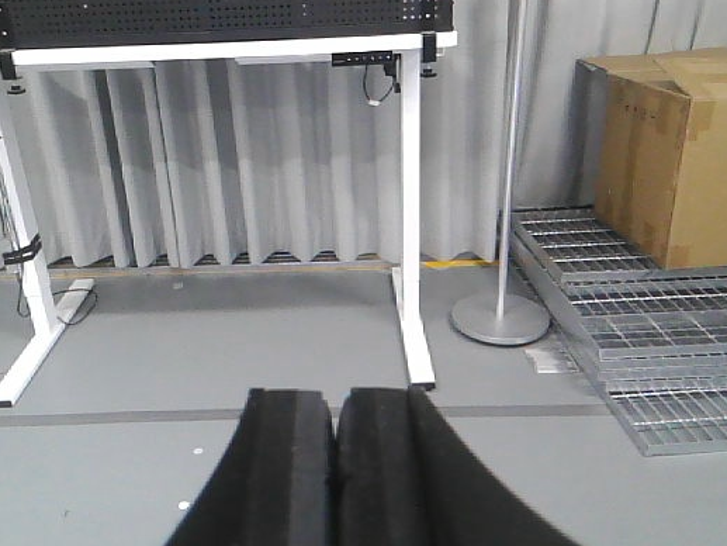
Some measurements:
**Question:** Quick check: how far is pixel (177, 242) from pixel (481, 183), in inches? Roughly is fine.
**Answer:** 40 in

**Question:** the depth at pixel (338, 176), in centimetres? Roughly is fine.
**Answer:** 225 cm

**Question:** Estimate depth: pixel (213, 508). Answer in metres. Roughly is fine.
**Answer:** 0.09 m

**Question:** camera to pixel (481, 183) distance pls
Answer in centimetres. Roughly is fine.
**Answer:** 228 cm

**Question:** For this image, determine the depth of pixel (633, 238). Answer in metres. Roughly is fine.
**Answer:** 1.98 m

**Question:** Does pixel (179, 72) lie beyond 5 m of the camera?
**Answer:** no

